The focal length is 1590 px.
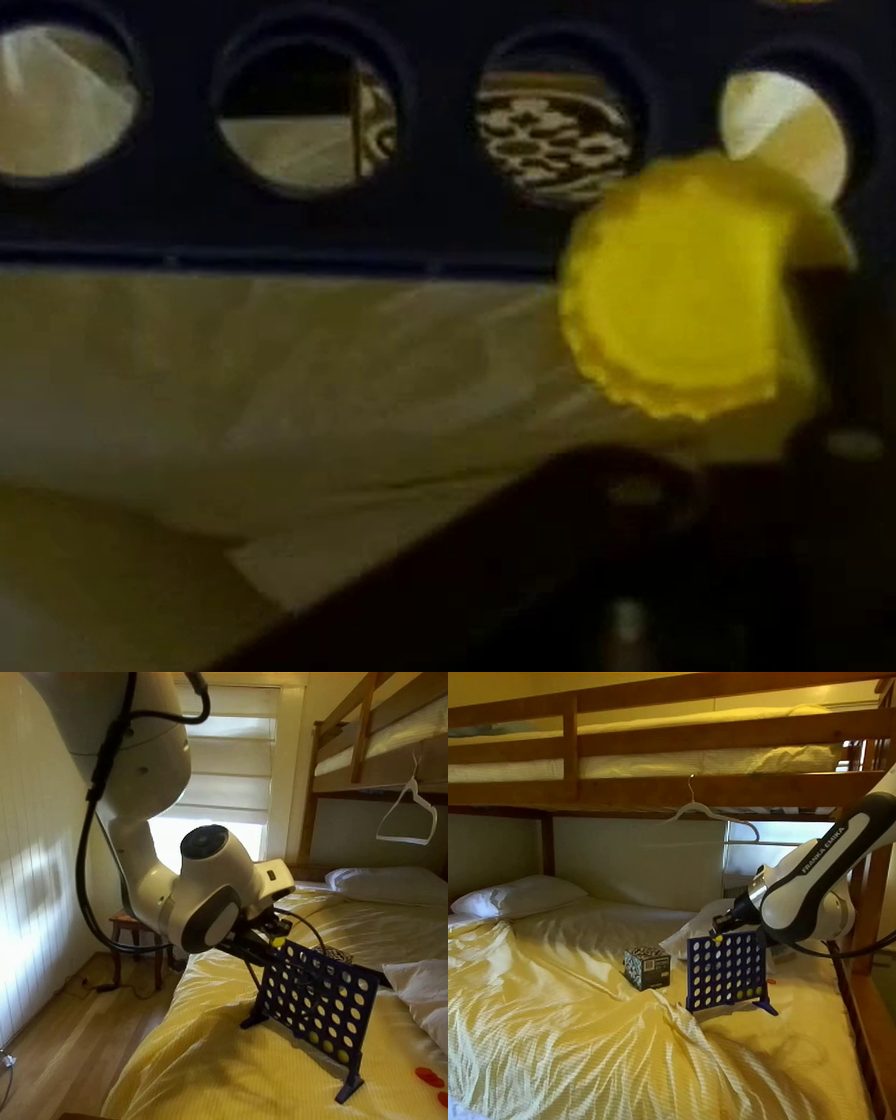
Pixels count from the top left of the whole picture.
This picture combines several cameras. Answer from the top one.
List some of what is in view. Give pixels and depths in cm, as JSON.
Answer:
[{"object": "yellow chip", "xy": [680, 289], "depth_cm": 16.9}]

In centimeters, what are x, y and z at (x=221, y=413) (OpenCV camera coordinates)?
(-17.7, 5.9, 129.6)

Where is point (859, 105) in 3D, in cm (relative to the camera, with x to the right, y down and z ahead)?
(6.0, -3.4, 22.7)

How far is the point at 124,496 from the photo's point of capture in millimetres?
1511

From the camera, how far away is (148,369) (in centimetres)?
123.9

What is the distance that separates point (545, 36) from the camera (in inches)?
8.72

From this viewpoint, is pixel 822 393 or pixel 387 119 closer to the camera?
pixel 822 393

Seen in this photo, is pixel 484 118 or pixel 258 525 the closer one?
pixel 484 118

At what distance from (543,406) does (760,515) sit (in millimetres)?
1186

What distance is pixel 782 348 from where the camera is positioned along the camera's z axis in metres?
0.162

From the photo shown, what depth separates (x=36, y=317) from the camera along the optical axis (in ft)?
3.849

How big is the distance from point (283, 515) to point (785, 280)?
4.741ft

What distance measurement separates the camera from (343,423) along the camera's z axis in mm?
1333

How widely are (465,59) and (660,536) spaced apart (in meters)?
0.115

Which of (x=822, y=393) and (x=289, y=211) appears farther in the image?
(x=289, y=211)

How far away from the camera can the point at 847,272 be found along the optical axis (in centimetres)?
16.1

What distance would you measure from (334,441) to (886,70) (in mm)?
1153

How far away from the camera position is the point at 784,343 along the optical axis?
0.538ft
